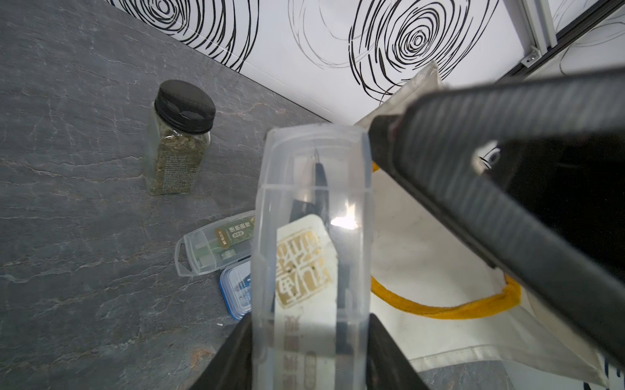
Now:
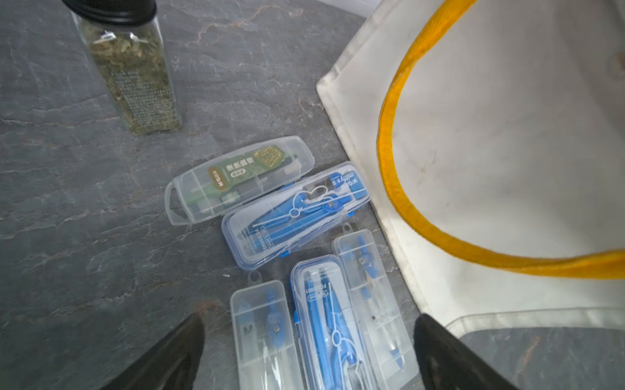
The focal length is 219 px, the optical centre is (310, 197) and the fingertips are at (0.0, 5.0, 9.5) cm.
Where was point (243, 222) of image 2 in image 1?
[239, 275]
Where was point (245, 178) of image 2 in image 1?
[243, 239]
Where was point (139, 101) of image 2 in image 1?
[173, 173]
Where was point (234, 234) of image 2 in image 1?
[231, 287]
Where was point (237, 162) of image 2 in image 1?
[237, 225]
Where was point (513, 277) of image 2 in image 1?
[431, 324]
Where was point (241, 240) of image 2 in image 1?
[237, 291]
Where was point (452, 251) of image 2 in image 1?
[394, 304]
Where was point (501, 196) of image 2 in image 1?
[421, 266]
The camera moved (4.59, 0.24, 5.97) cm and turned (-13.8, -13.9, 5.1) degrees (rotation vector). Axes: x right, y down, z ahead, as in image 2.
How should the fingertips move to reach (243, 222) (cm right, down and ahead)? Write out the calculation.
Match in image 1: (239, 275)
Lens distortion: small
With the camera's turn undone = (239, 275) rotated by (13.8, 13.9, -5.1) degrees = (301, 220)
Parallax in x = 301 - 243 = 58 px
Pixels from centre = 301 - 310 = -9 px
Depth = (focal length * move right - pixels from centre * move ahead) / parallax = (219 * 4.59 - (-9) * 5.97) / 58 = (1005.21 - (-53.73)) / 58 = 1058.94 / 58 = 18.3 cm
Right of the camera = (x - centre x) * depth / focal length = (243 - 310) * 18.3 / 219 = -5.6 cm
Down from the camera = (y - centre y) * depth / focal length = (222 - 197) * 18.3 / 219 = 2.1 cm
Offset = (right, down, depth) - fingertips = (-5.6, 2.1, 18.3) - (0.0, 5.0, 9.5) = (-5.6, -2.9, 8.8) cm
Would the fingertips close on that exact spot? no
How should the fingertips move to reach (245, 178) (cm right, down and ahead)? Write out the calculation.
Match in image 1: (243, 239)
Lens distortion: small
With the camera's turn undone = (243, 239) rotated by (13.8, 13.9, -5.1) degrees = (300, 188)
Parallax in x = 300 - 245 = 55 px
Pixels from centre = 300 - 310 = -10 px
Depth = (focal length * move right - pixels from centre * move ahead) / parallax = (219 * 4.59 - (-10) * 5.97) / 55 = (1005.21 - (-59.7)) / 55 = 1064.91 / 55 = 19.4 cm
Right of the camera ~ -5.8 cm
Down from the camera ~ -1.5 cm
Offset = (right, down, depth) - fingertips = (-5.8, -1.5, 19.4) - (0.0, 5.0, 9.5) = (-5.8, -6.5, 9.9) cm
Would the fingertips close on that exact spot? no
